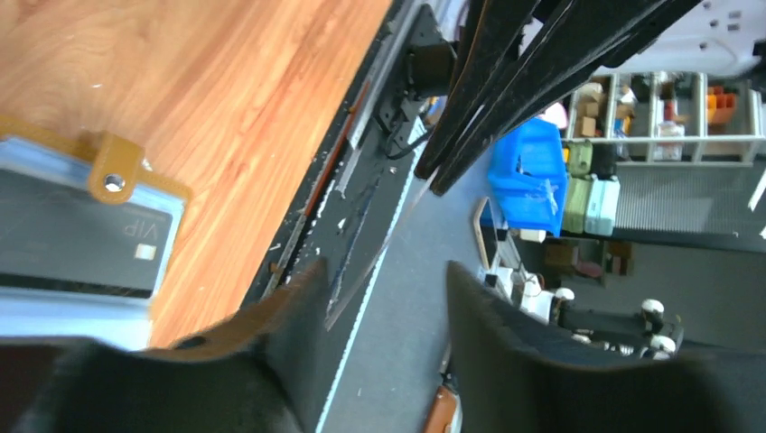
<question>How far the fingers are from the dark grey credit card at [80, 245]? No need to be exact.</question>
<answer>The dark grey credit card at [80, 245] is 7 inches away.</answer>
